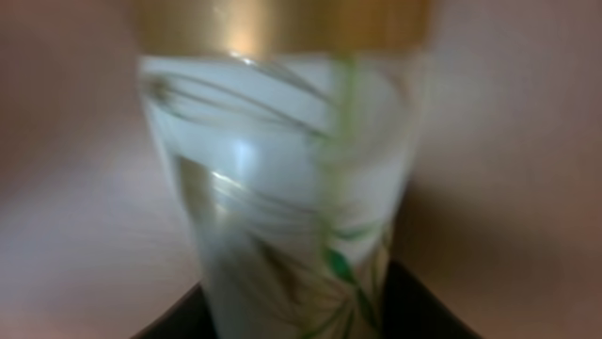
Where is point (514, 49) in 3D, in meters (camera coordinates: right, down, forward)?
(0.055, -0.031, 0.078)

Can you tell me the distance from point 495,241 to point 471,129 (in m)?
0.038

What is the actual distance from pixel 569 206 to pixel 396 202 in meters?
0.050

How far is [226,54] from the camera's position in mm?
90

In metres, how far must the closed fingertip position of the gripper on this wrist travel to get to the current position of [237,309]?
0.028

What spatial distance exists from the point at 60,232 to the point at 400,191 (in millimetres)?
120

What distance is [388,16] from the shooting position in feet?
0.271

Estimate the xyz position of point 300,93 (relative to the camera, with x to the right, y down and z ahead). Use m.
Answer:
(0.000, -0.022, 0.090)

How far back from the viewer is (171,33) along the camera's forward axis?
0.088 meters

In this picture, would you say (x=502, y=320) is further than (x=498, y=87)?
Yes

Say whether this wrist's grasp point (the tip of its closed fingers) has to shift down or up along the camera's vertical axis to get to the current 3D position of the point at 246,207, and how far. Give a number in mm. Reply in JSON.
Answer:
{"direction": "up", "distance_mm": 22}

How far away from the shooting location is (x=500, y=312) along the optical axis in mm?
104

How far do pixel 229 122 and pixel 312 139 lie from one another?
0.086 ft

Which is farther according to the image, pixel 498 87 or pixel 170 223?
pixel 170 223

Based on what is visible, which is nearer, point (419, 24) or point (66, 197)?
point (419, 24)

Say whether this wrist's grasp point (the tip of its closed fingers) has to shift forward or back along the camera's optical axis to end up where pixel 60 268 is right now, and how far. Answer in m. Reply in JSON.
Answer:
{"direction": "forward", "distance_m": 0.019}

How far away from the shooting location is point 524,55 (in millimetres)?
78

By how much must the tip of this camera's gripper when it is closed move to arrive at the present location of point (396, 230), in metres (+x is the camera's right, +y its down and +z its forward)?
(0.032, -0.014, 0.004)

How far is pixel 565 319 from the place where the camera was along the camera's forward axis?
102 millimetres

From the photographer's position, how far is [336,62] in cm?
8.7

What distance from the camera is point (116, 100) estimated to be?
9.2 centimetres

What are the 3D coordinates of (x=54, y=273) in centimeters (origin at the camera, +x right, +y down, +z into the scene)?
(-9.5, 3.9, 11.5)

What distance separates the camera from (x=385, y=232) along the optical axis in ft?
0.330

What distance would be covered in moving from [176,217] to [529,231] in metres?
0.113

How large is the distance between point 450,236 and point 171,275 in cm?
9.7
